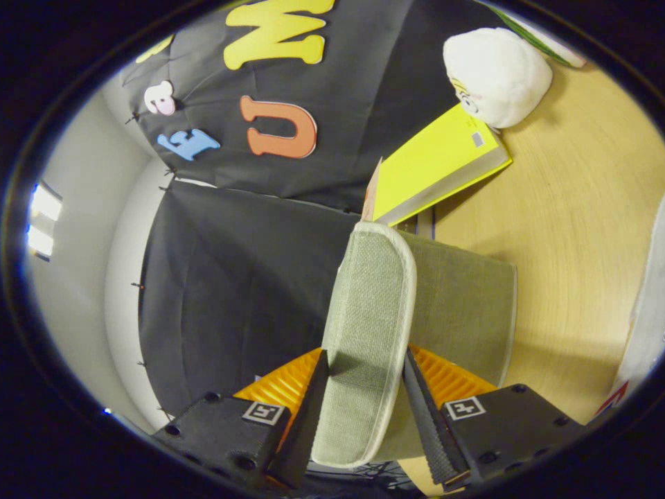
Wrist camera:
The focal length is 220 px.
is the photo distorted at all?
yeah, strong fisheye distortion with dark edges
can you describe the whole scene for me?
a two-fingered black and orange gripper is positioned around a grey-green fabric box on a light wooden table. next to the box are a bright yellow box and a soft white object. black cloth hangs behind the table with colorful letters on it, and there's a pale wall off to the left.
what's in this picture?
a robot gripper is reaching around a grey-green fabric box on a wooden table, with a bright yellow box and a white plush-looking thing nearby.
So how far away from us is the surface at <278, 277> in this picture, in cm? Roughly is fine. Format: JSON
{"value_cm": 97}
